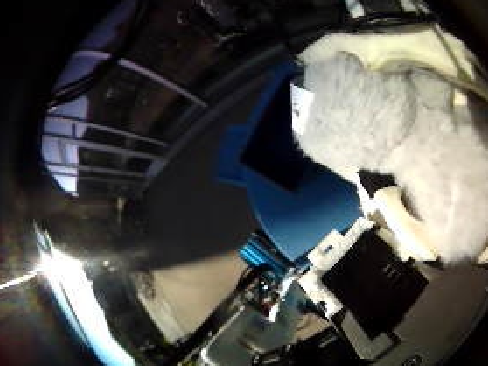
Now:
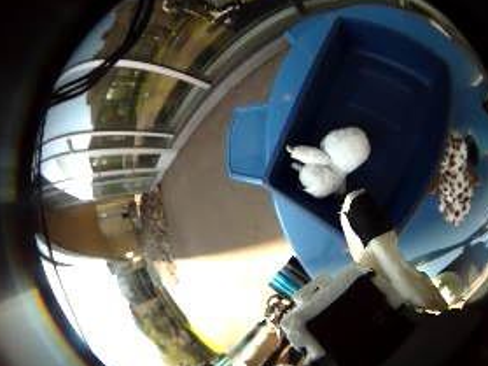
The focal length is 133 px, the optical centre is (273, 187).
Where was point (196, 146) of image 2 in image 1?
[187, 158]
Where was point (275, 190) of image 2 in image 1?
[244, 165]
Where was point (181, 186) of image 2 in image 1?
[167, 195]
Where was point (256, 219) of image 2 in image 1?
[235, 225]
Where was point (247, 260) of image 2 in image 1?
[225, 266]
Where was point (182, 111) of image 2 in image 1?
[178, 123]
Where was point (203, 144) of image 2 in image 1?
[194, 156]
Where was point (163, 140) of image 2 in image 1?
[156, 147]
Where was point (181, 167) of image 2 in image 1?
[169, 176]
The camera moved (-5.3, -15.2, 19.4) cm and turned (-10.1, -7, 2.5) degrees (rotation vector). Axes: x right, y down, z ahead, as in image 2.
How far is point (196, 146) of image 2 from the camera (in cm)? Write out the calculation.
Match in image 1: (187, 158)
Lens distortion: too large to triangulate
Depth ≈ 180.4 cm
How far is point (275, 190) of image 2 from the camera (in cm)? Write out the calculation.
Match in image 1: (244, 165)
Lens distortion: small
Corrected for the turn = (244, 165) rotated by (10.1, 7, -2.5) degrees = (258, 142)
Shift in y = 142 - 190 = -48 px
Pixels from centre = 142 - 187 = -45 px
Depth = (focal length × move down - pixels from centre × move ahead) / shift = (133 × (-15.2) - (-45) × 19.4) / (-48) = (-2021.6 - (-873)) / (-48) = -1148.6 / (-48) = 23.9 cm
